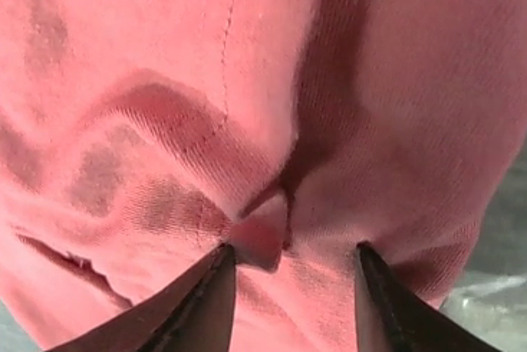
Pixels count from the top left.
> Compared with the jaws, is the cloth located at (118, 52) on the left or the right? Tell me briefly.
Left, as far as I can tell.
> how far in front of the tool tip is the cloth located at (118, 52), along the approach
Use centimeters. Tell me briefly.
Approximately 1.9 cm.
